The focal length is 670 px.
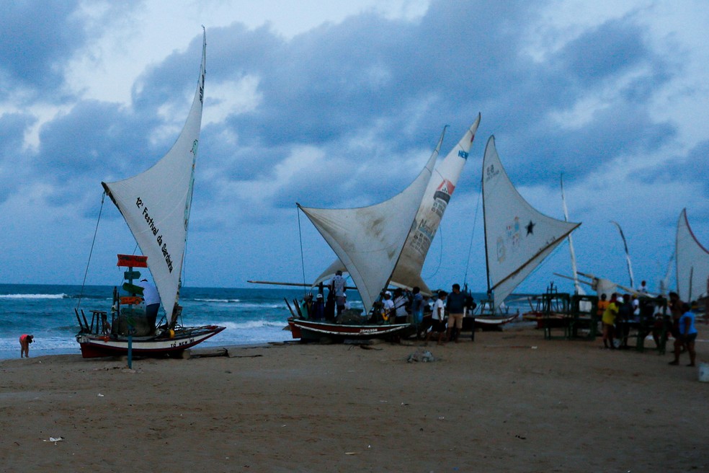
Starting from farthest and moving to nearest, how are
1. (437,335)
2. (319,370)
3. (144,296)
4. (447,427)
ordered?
(437,335) → (144,296) → (319,370) → (447,427)

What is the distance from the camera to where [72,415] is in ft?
24.3

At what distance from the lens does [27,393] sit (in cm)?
916

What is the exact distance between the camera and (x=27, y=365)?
1412 centimetres

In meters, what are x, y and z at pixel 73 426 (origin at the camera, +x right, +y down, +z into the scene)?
(-2.91, 1.97, 6.91)

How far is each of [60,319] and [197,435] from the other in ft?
102

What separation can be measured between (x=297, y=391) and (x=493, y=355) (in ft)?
21.3

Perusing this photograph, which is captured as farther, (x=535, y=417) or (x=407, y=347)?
(x=407, y=347)

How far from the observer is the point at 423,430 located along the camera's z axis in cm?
728

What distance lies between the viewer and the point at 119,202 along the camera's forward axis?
12.5 metres

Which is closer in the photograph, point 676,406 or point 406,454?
point 406,454

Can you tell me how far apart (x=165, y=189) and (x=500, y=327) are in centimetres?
1620

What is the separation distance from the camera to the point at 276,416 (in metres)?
7.76

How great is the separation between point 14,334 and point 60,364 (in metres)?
15.2

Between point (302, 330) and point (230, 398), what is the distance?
391 inches

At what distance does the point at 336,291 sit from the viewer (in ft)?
63.0

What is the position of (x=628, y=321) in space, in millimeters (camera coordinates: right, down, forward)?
(6537, 2019, 15883)

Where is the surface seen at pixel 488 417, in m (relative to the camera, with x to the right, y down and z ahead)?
(1.62, 2.18, 8.01)

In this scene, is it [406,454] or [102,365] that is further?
[102,365]

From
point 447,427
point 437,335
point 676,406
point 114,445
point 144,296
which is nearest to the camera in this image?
point 114,445

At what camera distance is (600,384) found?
10.7 m

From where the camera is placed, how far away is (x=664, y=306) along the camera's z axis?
1448 cm

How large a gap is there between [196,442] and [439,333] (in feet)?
37.1
